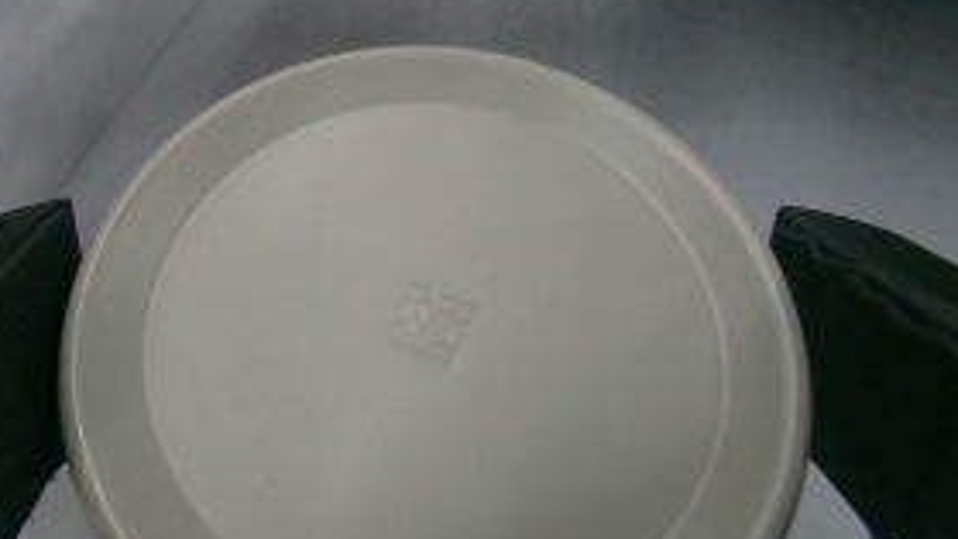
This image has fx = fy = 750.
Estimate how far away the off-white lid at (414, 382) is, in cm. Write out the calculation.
Actual size ≈ 7.7 cm
Opposite edges: (63, 382), (805, 382)
Size in the image = 805 - 63 = 742 px
Distance from the camera = focal length * actual size / size in the image = 750 * 7.7 / 742 = 7.8 cm
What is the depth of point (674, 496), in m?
0.073
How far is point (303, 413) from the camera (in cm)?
7.8
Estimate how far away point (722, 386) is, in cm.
7.7
